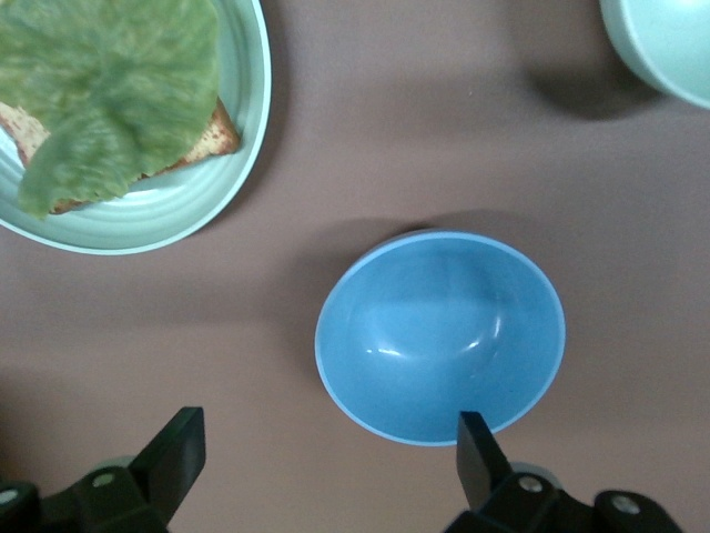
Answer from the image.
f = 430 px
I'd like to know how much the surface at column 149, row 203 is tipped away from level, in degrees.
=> 17°
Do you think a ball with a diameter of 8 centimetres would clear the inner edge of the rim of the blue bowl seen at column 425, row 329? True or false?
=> true
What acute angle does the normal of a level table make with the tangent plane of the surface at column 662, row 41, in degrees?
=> 56°
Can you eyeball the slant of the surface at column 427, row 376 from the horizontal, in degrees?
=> 37°
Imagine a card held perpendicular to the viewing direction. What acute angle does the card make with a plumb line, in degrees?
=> 68°
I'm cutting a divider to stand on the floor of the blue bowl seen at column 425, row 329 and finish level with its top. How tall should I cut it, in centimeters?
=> 5 centimetres
